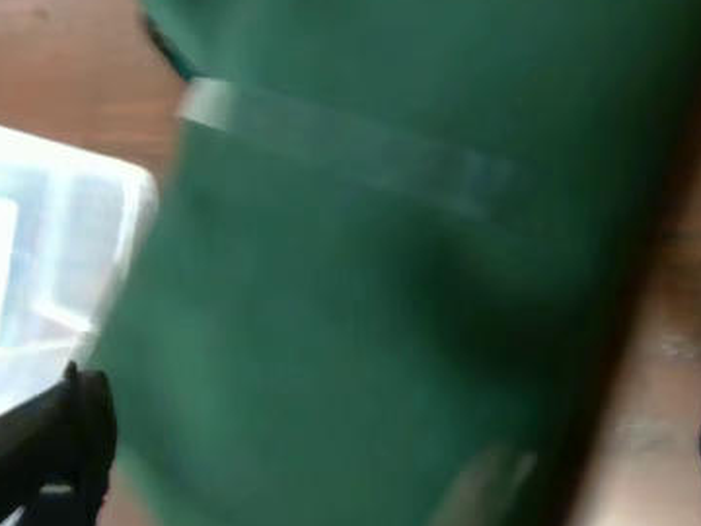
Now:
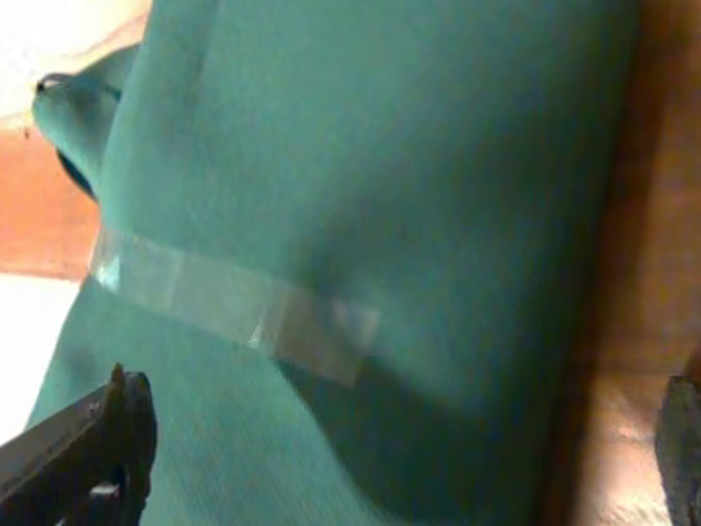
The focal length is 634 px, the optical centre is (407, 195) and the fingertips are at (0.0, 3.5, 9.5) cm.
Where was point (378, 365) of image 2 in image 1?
[499, 210]
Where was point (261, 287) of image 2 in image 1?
[396, 143]
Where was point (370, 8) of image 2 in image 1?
out of view
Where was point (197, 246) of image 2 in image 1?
[331, 105]
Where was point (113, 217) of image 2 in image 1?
[240, 76]
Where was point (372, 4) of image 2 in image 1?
out of view
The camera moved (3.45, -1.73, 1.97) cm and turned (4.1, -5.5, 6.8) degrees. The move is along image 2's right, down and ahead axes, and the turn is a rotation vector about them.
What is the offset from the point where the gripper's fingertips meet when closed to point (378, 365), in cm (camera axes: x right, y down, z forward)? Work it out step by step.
In image 1: (499, 210)
Lens distortion: small
With the camera's turn undone = (499, 210) rotated by (-4.1, 5.5, -6.8) degrees = (566, 241)
Disparity in x = 566 - 378 = 188 px
Pixels from centre = 566 - 407 = 159 px
Depth = (focal length * move right - pixels from centre * move ahead) / disparity = (634 * 3.45 - 159 * 1.97) / 188 = (2187.3 - 313.23) / 188 = 1874.07 / 188 = 10.0 cm
Right of the camera = (x - centre x) * depth / focal length = (378 - 407) * 10.0 / 634 = -0.5 cm
Down from the camera = (y - centre y) * depth / focal length = (365 - 195) * 10.0 / 634 = 2.7 cm
Offset = (right, down, depth) - fingertips = (-0.5, 2.7, 10.0) - (0.0, 3.5, 9.5) = (-0.5, -0.8, 0.5) cm
Between the fingers? maybe
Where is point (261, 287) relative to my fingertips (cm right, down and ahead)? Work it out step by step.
In image 1: (396, 143)
Lens distortion: small
With the camera's turn undone = (396, 143) rotated by (-4.1, 5.5, -6.8) degrees = (453, 186)
Disparity in x = 453 - 261 = 192 px
Pixels from centre = 453 - 407 = 46 px
Depth = (focal length * move right - pixels from centre * move ahead) / disparity = (634 * 3.45 - 46 * 1.97) / 192 = (2187.3 - 90.62) / 192 = 2096.68 / 192 = 10.9 cm
Right of the camera = (x - centre x) * depth / focal length = (261 - 407) * 10.9 / 634 = -2.5 cm
Down from the camera = (y - centre y) * depth / focal length = (287 - 195) * 10.9 / 634 = 1.6 cm
Offset = (right, down, depth) - fingertips = (-2.5, 1.6, 10.9) - (0.0, 3.5, 9.5) = (-2.5, -1.9, 1.4) cm
Between the fingers? no
